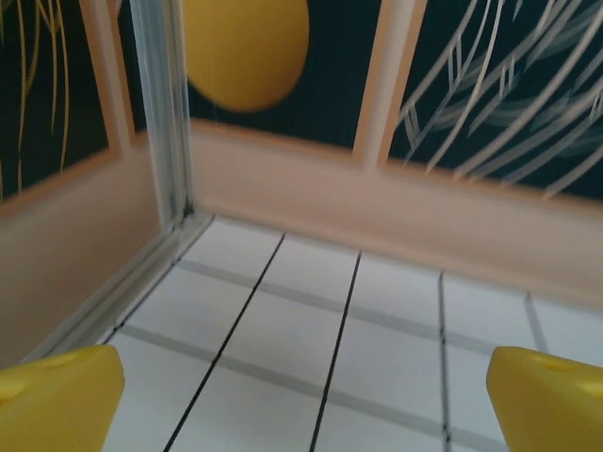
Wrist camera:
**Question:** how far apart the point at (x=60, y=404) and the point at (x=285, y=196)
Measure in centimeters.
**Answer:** 43.7 centimeters

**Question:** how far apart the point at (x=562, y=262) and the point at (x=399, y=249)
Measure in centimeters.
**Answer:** 18.8 centimeters

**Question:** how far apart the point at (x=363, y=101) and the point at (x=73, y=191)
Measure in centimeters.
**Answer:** 31.2 centimeters

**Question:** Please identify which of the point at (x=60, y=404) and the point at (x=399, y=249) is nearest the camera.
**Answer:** the point at (x=60, y=404)

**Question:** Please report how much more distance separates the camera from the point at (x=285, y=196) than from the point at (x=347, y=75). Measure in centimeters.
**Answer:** 10.2 centimeters

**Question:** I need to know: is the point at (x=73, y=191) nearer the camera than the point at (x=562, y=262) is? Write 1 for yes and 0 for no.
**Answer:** 1

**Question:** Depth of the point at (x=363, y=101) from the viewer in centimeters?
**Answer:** 40.8 centimeters

